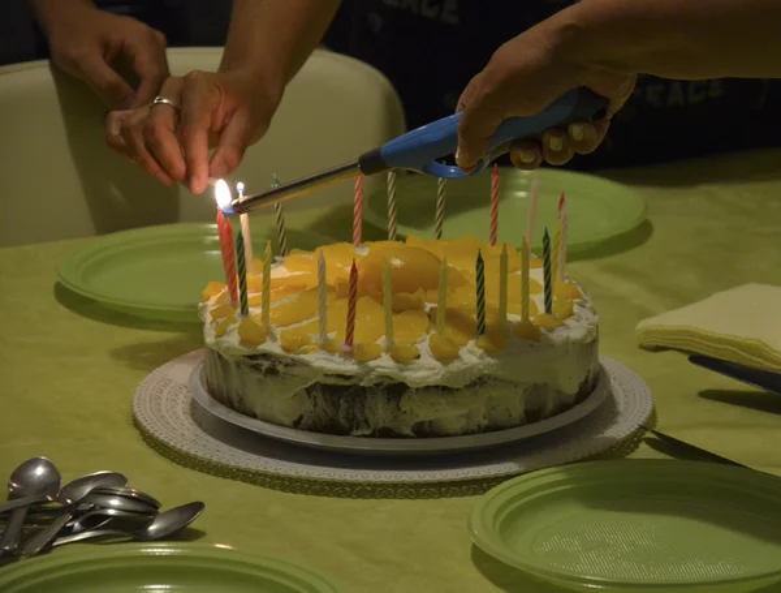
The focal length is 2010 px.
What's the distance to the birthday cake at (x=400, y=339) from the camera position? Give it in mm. 1187 millimeters
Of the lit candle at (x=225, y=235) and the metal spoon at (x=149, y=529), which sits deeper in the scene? the lit candle
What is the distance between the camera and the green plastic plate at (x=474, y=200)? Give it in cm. 174.6 centimeters
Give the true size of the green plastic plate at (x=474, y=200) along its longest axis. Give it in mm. 236 millimeters
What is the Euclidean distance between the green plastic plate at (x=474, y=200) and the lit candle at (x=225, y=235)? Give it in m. 0.490 meters
